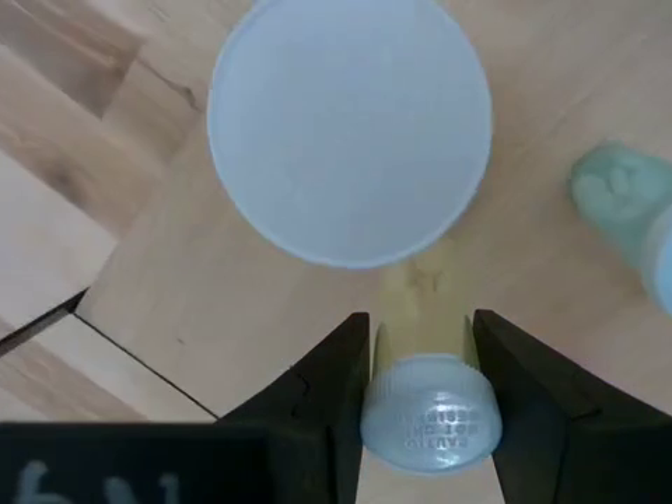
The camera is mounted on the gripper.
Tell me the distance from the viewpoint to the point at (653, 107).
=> 11.5 cm from the camera.
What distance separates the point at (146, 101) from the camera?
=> Its depth is about 19.2 cm.
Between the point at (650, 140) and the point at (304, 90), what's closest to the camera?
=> It's the point at (304, 90).
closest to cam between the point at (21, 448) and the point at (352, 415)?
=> That's the point at (21, 448).
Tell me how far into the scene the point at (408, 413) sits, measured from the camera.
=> Looks like 7.5 cm.
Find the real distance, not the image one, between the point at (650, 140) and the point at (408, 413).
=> It's about 10.4 cm.
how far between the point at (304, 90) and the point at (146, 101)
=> Straight line: 14.9 cm.
